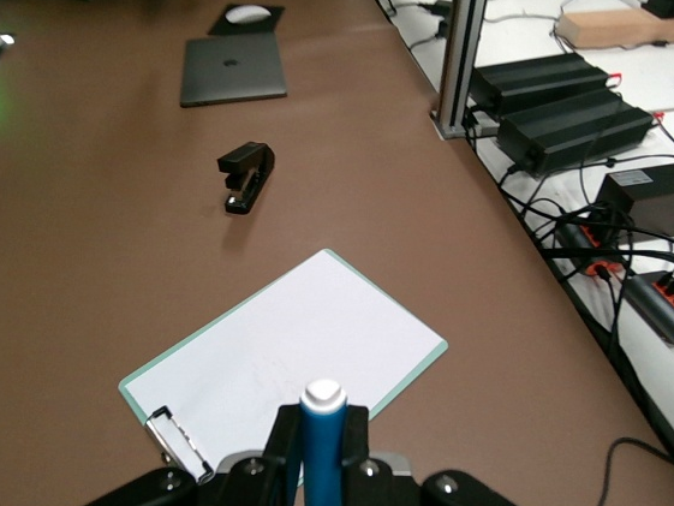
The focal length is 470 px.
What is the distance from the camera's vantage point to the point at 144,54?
1.12m

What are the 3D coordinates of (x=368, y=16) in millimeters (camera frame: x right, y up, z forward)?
(85, 639, 1267)

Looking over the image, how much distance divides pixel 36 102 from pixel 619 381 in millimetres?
1126

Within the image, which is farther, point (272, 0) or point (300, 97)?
point (272, 0)

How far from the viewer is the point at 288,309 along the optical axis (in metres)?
0.58

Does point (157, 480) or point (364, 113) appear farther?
point (364, 113)

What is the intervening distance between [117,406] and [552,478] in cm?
45.2

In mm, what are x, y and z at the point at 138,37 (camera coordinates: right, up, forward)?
(-493, 535, 1187)

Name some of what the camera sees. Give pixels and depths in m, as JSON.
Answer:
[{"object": "marker", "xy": [323, 463], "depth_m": 0.152}]

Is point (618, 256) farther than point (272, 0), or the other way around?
point (272, 0)

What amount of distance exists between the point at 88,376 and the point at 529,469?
1.580ft

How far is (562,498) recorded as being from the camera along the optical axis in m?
0.42

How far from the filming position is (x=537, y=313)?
1.873 feet

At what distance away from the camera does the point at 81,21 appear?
4.160ft

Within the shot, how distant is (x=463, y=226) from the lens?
2.244ft

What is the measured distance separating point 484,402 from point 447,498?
0.42 metres

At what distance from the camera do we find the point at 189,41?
113.6cm

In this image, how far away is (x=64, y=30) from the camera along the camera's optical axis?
1224mm
